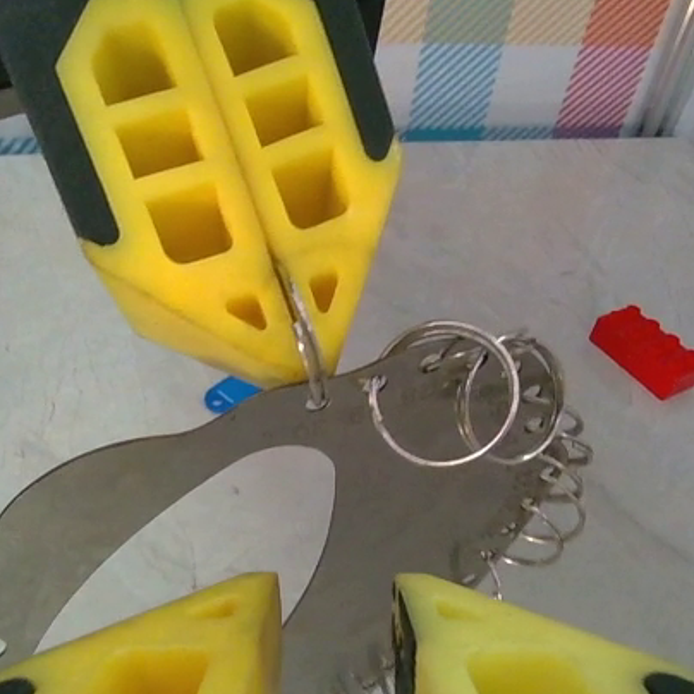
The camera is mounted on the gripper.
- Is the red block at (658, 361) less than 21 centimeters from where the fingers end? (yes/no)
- no
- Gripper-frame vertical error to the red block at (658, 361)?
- down by 11.3 centimeters
